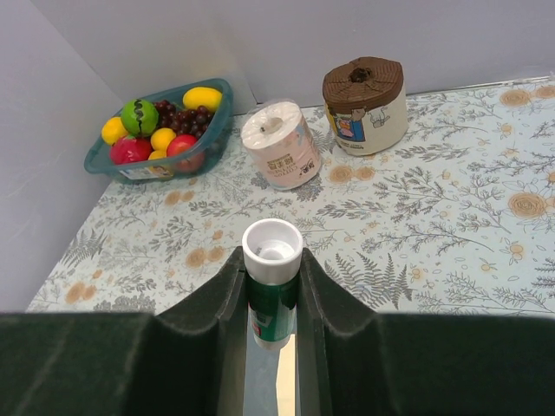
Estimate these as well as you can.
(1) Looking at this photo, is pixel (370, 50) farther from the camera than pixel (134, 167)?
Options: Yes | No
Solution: No
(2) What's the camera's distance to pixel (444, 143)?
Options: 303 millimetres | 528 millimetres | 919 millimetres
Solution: 528 millimetres
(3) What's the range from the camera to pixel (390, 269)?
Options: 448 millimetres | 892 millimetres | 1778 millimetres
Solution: 448 millimetres
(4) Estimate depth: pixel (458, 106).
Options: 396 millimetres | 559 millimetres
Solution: 559 millimetres
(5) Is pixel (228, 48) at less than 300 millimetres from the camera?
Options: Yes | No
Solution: No
